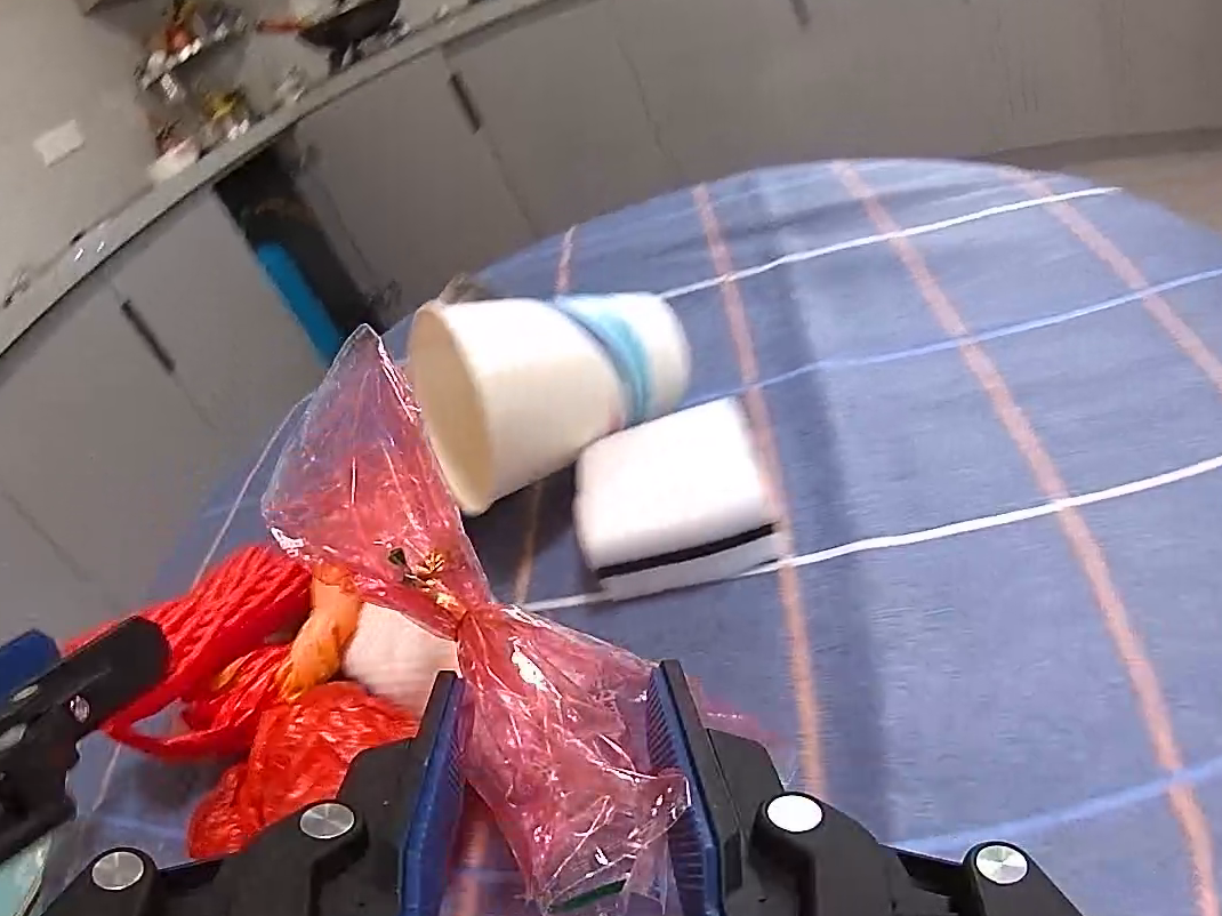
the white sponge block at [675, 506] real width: 59 mm
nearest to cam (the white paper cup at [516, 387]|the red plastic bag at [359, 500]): The red plastic bag
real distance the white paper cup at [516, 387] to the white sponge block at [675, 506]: 61 mm
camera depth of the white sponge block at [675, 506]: 206 mm
